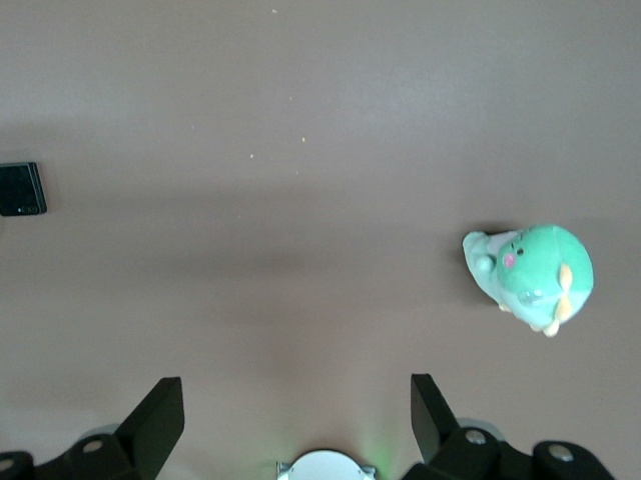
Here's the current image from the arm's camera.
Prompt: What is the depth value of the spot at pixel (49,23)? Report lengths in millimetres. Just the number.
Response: 557

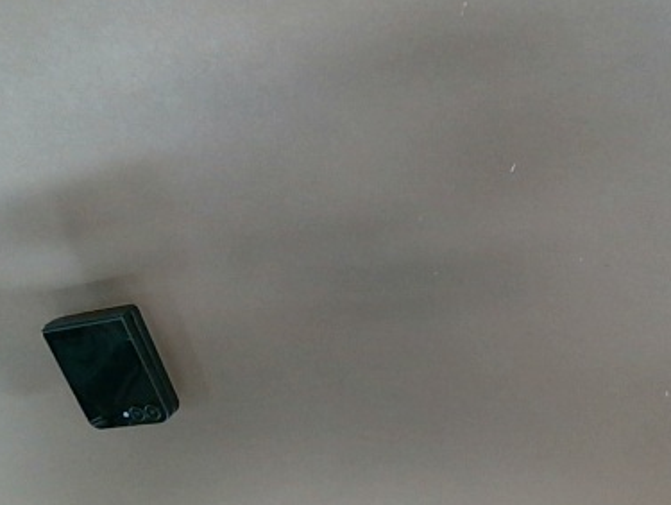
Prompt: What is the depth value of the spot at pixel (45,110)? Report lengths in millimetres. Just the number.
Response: 442

